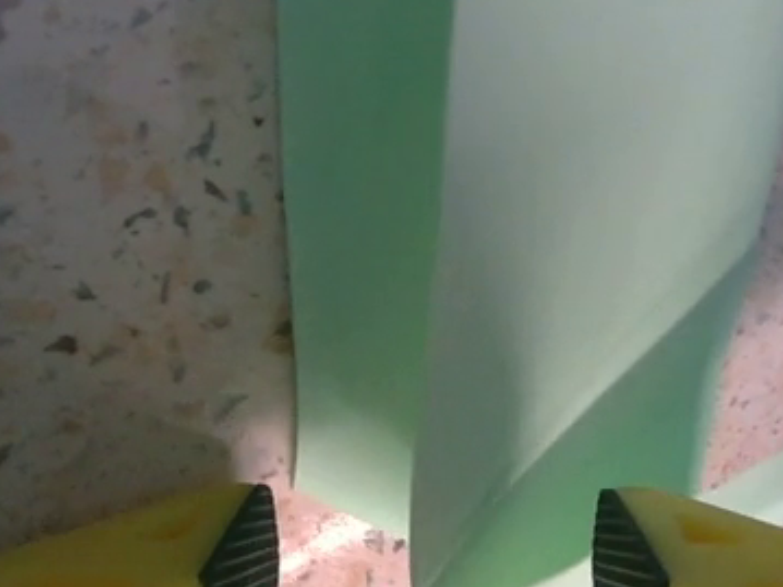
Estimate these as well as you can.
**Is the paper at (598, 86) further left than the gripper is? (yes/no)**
No.

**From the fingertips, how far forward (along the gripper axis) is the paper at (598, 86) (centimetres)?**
3.7 centimeters.

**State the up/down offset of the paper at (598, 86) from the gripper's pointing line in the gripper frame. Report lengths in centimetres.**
3.8 centimeters up.

